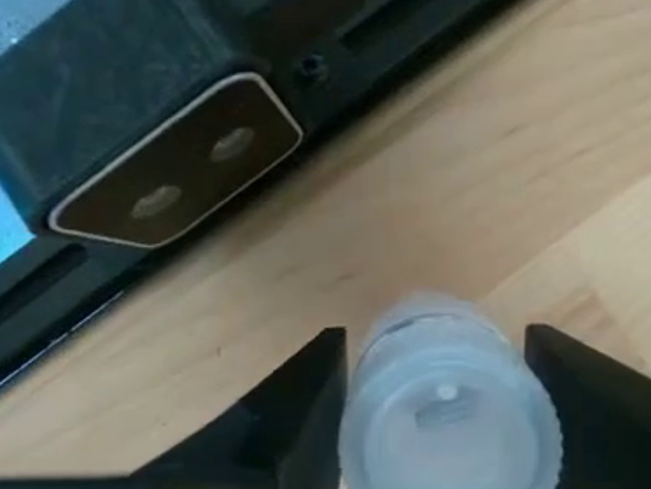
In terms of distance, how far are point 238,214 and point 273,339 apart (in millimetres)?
33

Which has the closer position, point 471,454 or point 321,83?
point 471,454

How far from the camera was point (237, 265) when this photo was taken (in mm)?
145

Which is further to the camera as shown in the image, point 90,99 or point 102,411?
point 102,411

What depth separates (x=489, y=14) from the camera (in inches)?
5.45

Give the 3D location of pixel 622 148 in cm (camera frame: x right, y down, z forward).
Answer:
(7.2, -2.4, 13.0)

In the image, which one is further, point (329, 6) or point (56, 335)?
point (56, 335)

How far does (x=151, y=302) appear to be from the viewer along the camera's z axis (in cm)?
14.9

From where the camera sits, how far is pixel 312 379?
82 mm

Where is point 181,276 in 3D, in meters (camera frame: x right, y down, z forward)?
(-0.036, 0.008, 0.148)

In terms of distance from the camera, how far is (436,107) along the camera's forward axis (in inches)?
5.45

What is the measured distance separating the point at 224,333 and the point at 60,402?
0.05m

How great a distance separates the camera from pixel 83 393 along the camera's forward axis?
15.0 centimetres

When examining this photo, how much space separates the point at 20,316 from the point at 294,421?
109 mm

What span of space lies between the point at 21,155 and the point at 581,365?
0.303 feet

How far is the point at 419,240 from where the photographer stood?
138 mm

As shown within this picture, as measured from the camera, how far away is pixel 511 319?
134 millimetres

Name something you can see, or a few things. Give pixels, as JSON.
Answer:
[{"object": "clear medicine bottle", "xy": [447, 432]}]
